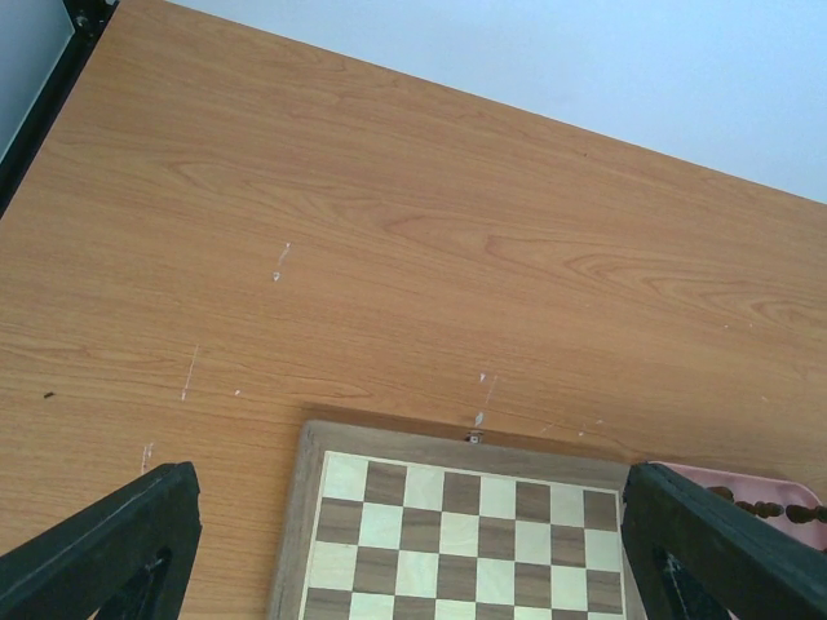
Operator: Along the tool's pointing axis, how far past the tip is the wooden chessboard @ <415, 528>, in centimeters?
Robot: 20.1 cm.
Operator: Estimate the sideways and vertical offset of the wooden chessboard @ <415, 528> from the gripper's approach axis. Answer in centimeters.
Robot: Right by 0.3 cm and down by 23.3 cm.
